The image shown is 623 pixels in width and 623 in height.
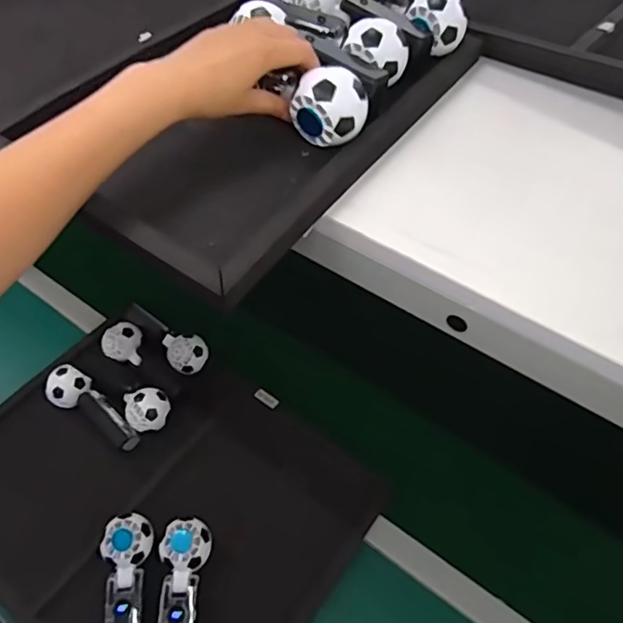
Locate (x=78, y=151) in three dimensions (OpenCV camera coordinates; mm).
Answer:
(-157, -107, 353)

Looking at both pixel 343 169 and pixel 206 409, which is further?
pixel 206 409

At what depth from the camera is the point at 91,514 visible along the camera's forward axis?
792 millimetres

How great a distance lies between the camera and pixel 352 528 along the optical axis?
0.795 m

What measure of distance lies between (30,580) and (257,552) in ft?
0.993

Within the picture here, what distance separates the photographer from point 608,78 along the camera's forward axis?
0.550 m

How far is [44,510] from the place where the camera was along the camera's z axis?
80.2 cm

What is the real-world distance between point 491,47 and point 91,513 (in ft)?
2.606

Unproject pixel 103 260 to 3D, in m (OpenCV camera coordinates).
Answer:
(-0.347, -0.087, 0.893)

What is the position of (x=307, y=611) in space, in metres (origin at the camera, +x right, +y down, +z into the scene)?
(-0.008, 0.387, 0.748)

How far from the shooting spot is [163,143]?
480 millimetres

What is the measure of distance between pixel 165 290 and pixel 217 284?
0.579 m

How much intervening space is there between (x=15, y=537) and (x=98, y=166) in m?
0.648

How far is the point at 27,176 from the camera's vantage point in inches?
13.23

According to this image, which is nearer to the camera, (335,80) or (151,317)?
(335,80)

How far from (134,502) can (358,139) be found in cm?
61.7

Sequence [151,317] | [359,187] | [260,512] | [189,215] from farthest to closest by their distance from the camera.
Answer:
[151,317] > [260,512] > [359,187] > [189,215]

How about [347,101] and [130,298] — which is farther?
[130,298]

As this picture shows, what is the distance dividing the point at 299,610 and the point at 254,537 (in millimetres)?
111

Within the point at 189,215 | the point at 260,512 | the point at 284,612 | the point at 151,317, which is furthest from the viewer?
the point at 151,317

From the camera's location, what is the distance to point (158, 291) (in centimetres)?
92.1

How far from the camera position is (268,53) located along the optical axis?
0.425 m

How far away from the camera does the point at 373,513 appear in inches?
32.06
